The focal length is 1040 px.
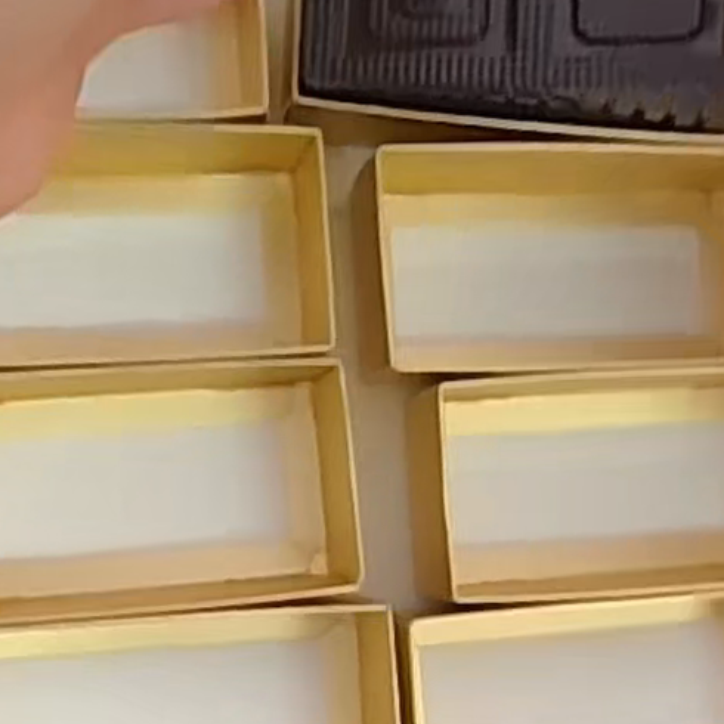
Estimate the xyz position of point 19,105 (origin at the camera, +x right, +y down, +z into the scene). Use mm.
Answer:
(-49, -36, 149)

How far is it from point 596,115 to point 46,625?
190mm

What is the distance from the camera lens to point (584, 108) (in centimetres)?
27.2

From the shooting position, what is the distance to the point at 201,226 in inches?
11.16

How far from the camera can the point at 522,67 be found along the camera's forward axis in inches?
10.55

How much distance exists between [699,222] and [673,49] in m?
0.067

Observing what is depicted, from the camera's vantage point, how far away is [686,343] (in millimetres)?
308

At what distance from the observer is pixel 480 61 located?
0.268 meters

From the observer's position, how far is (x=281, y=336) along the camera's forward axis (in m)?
0.284

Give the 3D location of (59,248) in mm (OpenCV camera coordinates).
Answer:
(-80, -30, 273)

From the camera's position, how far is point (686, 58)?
0.269m

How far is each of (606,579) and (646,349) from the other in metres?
0.066

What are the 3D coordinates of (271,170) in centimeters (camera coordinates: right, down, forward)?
(-2.5, -5.1, 28.6)

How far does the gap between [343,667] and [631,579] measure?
0.284 feet

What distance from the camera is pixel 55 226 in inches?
10.75

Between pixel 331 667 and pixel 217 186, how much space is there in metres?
0.133

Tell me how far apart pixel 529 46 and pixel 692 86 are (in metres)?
0.041

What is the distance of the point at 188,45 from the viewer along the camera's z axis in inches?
11.23
